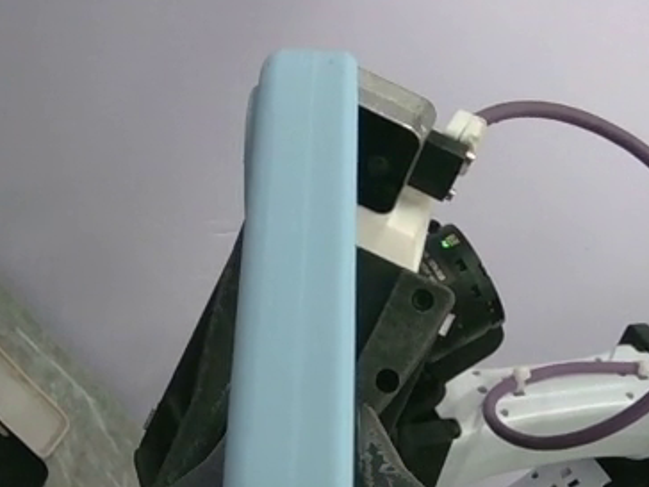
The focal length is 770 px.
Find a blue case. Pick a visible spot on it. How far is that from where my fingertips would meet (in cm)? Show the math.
Where the fingertips would meet: pixel (319, 414), depth ≈ 14.9 cm
Blue case: pixel (287, 478), depth ≈ 7.1 cm
Forward = object depth − fingertip depth = 7.1 − 14.9 = -7.8 cm
Right of the fingertips ≈ 0.0 cm
Down from the fingertips ≈ -0.3 cm
Straight-line distance = √(forward² + right² + down²) = √((-7.8)² + 0.0² + (-0.3)²) = 7.8 cm
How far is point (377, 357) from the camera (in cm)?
25.4
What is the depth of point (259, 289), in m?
0.077
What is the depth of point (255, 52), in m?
0.758
